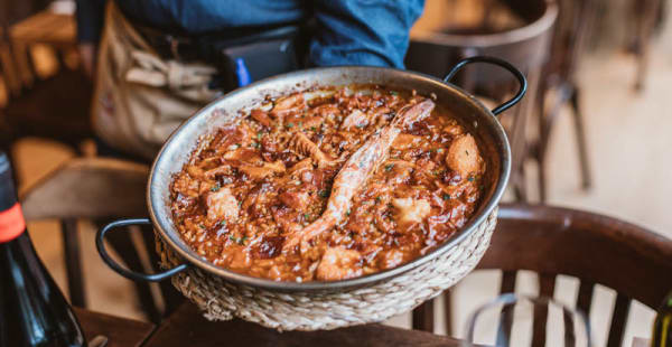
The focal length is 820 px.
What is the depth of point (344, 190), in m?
0.772
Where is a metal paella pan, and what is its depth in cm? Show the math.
Pixel: (342, 292)
Endpoints: (113, 269), (510, 161)
Apparent size = sqrt((510 - 113)^2 + (269 - 161)^2) = 411 px
Actual size: about 35.3 cm
Distance = focal length * actual size / apparent size = 820 * 35.3 / 411 = 70.4 cm
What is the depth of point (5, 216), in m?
0.691
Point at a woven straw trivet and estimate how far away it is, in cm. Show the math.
Pixel: (332, 302)
Endpoints: (177, 289), (473, 269)
Apparent size = sqrt((473 - 177)^2 + (289 - 269)^2) = 297 px
Actual size: about 25.1 cm
Distance = focal length * actual size / apparent size = 820 * 25.1 / 297 = 69.3 cm
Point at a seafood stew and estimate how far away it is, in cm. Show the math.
Pixel: (329, 186)
Endpoints: (170, 208), (484, 161)
Apparent size = sqrt((484 - 170)^2 + (208 - 161)^2) = 317 px
Actual size: about 31.0 cm
Distance = focal length * actual size / apparent size = 820 * 31.0 / 317 = 80.2 cm
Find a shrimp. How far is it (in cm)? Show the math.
Pixel: (360, 171)
Endpoints: (290, 249), (425, 100)
Apparent size = sqrt((425 - 290)^2 + (249 - 100)^2) = 201 px
Actual size: about 19.6 cm
Distance = focal length * actual size / apparent size = 820 * 19.6 / 201 = 80.0 cm
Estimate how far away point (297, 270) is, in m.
0.724
